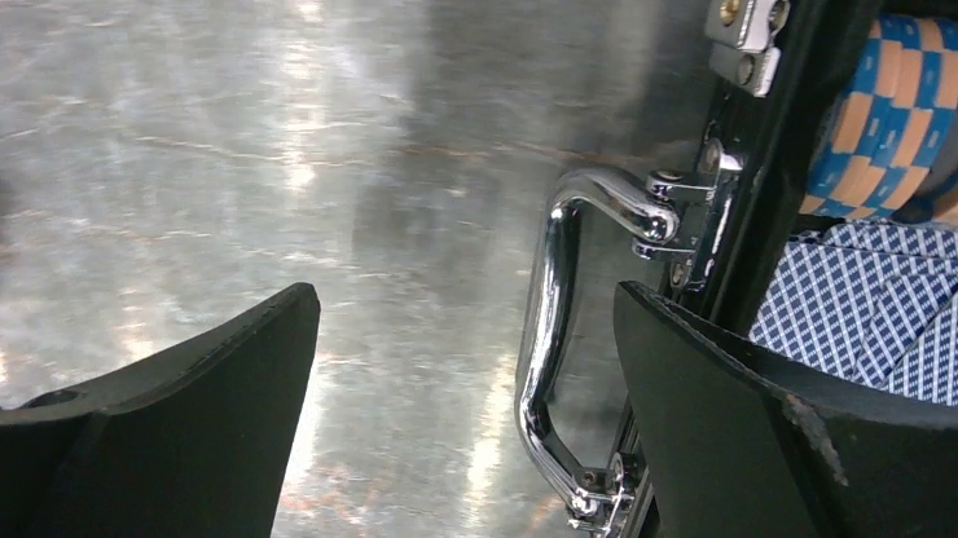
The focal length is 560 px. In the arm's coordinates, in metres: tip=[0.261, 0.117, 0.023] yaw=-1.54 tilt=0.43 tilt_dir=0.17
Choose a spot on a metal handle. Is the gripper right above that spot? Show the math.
Metal handle: pixel (597, 492)
Going straight down, the gripper lands at: (471, 259)
Gap right in the picture ≈ 0.040 m
Gap up in the picture ≈ -0.066 m
Picture right, in the arm's axes = (cos(yaw), sin(yaw)) = (cos(-1.54), sin(-1.54)) = (0.031, -1.000)
Picture up, in the arm's axes = (-sin(yaw), cos(yaw)) = (1.000, 0.031)
Move = gap right × picture right + gap up × picture up = 0.040 × (0.031, -1.000) + (-0.066) × (1.000, 0.031) = (-0.065, -0.042) m
New position = tip + move = (0.261, 0.117) + (-0.065, -0.042) = (0.196, 0.075) m
Distance to move = √((-0.065)² + (-0.042)²) = 0.077 m
Lined up (within 0.02 m)? 0.077 ≥ 0.02, so no
